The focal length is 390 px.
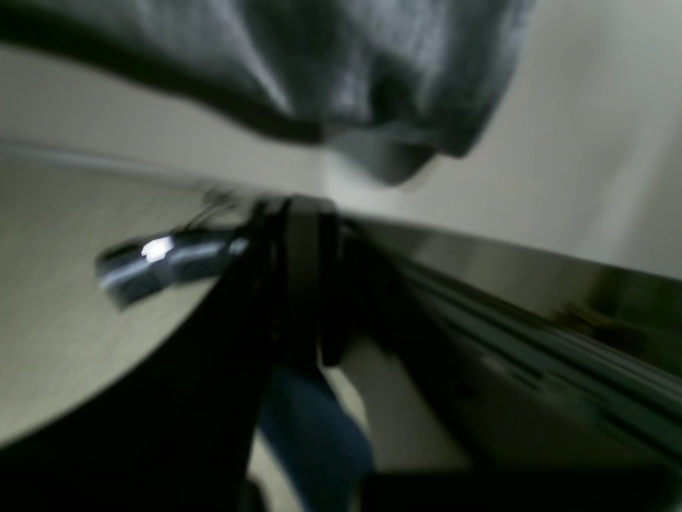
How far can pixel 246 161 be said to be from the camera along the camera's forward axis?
0.104 metres

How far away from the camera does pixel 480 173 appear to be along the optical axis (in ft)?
0.518

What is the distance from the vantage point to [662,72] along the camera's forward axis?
0.205m

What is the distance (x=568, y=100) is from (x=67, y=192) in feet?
2.652

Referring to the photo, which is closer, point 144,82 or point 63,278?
point 144,82

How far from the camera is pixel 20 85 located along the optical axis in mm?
74

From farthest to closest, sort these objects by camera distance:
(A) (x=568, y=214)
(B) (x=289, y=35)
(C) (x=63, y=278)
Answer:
(C) (x=63, y=278) > (A) (x=568, y=214) > (B) (x=289, y=35)

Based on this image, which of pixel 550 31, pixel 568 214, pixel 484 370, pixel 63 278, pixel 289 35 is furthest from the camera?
pixel 63 278

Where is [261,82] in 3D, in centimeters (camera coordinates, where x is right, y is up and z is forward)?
(-2.0, 4.2, 9.3)

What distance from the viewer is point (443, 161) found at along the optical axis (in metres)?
0.144

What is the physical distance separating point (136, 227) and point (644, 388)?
2.745ft

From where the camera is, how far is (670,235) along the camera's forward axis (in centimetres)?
27.3

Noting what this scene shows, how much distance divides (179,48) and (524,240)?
0.166 meters

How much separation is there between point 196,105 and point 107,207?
0.779 meters

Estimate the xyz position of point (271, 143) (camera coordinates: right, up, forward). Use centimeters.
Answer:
(-1.9, 3.1, 10.6)

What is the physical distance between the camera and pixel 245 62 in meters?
0.089

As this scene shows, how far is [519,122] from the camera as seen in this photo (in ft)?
0.526

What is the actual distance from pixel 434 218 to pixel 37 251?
32.23 inches

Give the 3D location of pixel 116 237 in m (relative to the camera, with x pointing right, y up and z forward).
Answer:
(-0.459, 0.039, 0.763)

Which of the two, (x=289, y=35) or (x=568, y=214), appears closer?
(x=289, y=35)

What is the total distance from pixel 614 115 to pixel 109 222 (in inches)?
32.03

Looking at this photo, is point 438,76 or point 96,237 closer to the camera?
point 438,76

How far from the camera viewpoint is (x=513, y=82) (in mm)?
150
